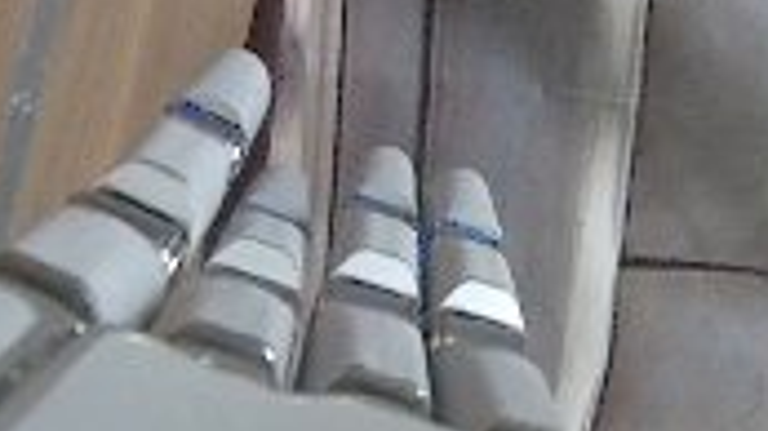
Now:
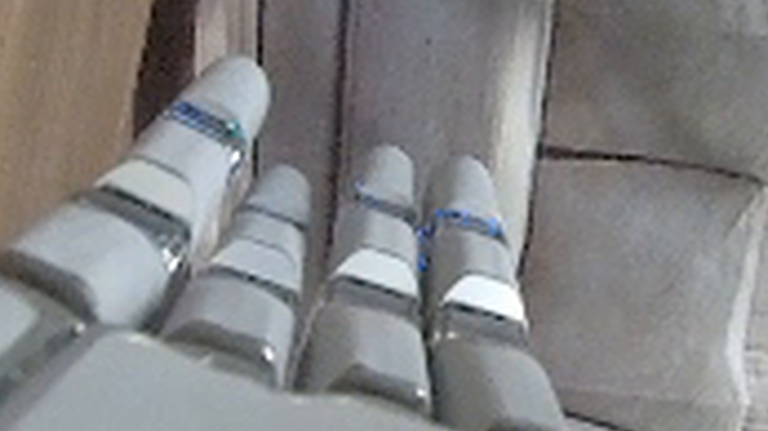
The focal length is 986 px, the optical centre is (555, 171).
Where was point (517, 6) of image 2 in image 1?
[598, 109]
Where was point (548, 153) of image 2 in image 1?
[632, 263]
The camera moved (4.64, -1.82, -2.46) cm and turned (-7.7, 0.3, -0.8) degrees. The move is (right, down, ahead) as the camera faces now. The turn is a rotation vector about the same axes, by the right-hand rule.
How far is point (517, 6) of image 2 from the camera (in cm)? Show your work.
In image 1: (598, 109)
Lens distortion: small, but non-square pixels can throw off triangulation
Depth by eye: about 58.9 cm
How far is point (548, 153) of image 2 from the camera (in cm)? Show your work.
In image 1: (632, 263)
Lens distortion: small
Corrected for the turn = (632, 263) rotated by (7.7, -0.3, 0.8) degrees = (626, 131)
Shift in x = 626 - 548 = 78 px
Pixels from centre = 626 - 555 = 71 px
Depth = (focal length * move right - pixels from centre * move ahead) / shift = (986 * 4.64 - 71 * (-2.46)) / 78 = (4575.04 - (-174.66)) / 78 = 4749.7 / 78 = 60.9 cm
